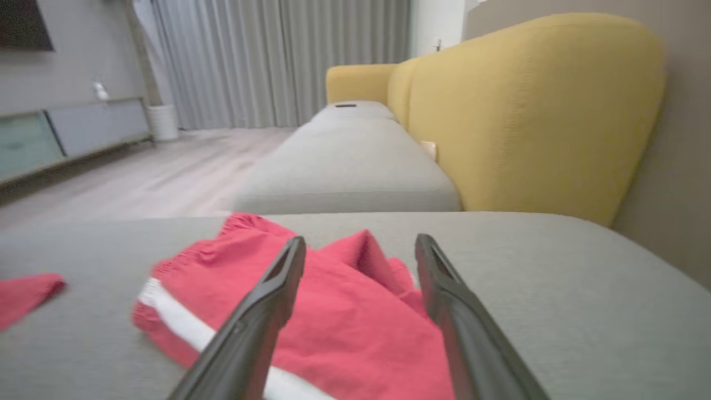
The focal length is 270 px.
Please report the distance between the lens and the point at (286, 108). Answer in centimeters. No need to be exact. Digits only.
357

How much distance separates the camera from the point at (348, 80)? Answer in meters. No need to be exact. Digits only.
2.66

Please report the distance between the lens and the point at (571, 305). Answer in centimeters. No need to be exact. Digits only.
25

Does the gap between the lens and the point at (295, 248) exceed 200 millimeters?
No

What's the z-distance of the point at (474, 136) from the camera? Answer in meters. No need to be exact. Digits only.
0.63

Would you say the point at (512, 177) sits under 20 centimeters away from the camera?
No

